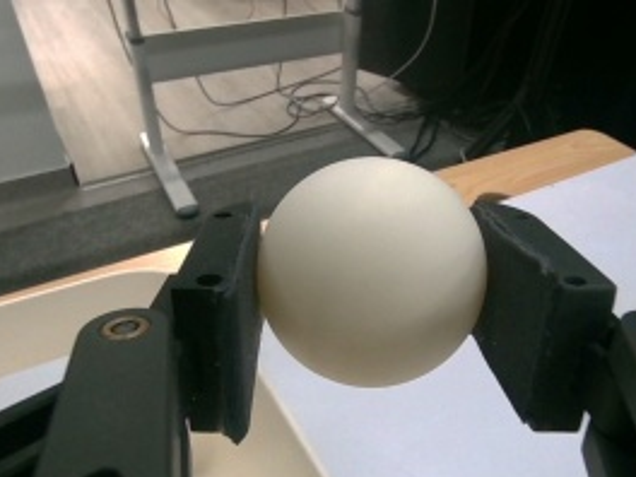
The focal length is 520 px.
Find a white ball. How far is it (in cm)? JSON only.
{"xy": [369, 273], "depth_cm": 9.5}
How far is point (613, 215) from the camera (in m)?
0.53
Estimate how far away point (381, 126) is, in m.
2.12
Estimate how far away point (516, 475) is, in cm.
31.4
